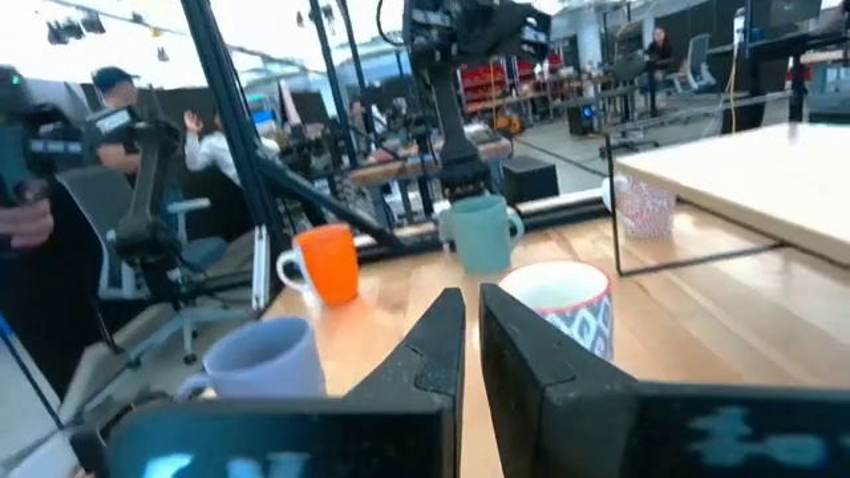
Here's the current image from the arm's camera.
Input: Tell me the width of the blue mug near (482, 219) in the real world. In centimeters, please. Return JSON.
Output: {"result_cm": 10.0}
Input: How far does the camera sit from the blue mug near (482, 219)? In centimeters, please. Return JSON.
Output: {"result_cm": 59.4}
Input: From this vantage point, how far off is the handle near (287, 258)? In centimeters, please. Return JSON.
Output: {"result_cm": 62.5}
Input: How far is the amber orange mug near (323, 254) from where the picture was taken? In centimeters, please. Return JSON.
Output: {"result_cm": 60.3}
